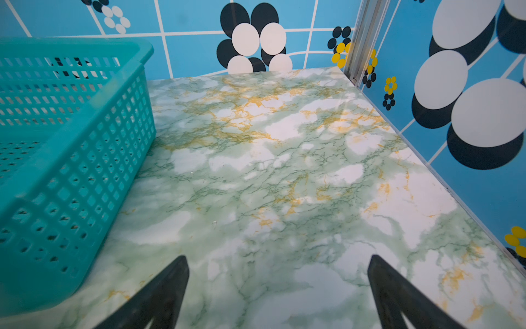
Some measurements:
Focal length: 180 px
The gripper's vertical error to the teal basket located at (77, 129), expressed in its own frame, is 52 mm up.
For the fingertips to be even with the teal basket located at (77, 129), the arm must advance 51 mm.
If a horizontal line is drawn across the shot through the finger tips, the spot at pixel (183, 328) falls below it.
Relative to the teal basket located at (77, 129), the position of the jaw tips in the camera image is lower.
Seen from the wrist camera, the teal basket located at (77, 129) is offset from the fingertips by 127 mm to the left.
